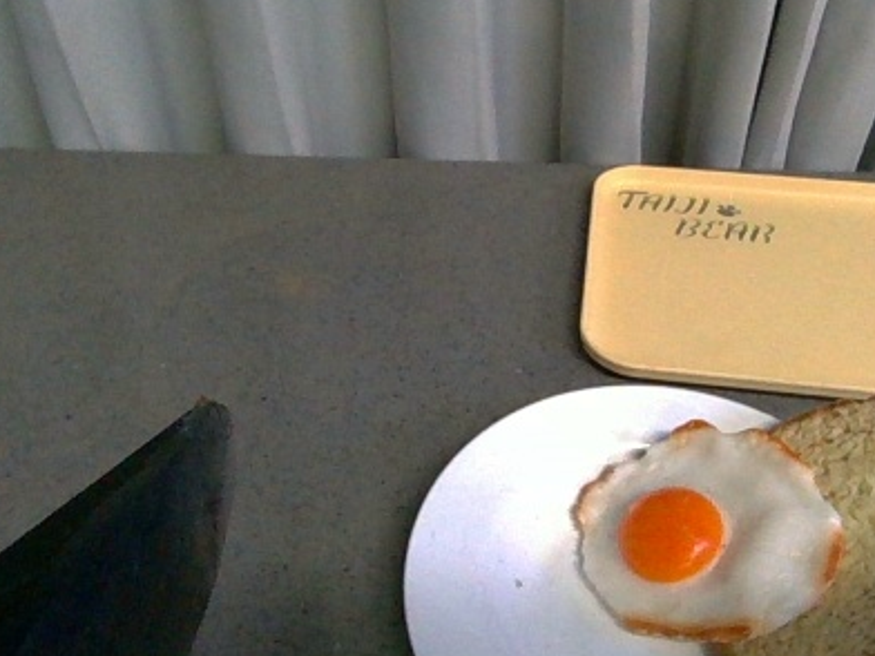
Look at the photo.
Input: In end-effector terms, how much left/right and up/down until the tool tip points at the egg near <713, 536>, in mm? Format: JSON Positive means right and up.
Output: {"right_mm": 69, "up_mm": -191}
Input: What forward advance puts the fingertips level with the egg near <713, 536>, in mm? Format: JSON
Output: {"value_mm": 156}
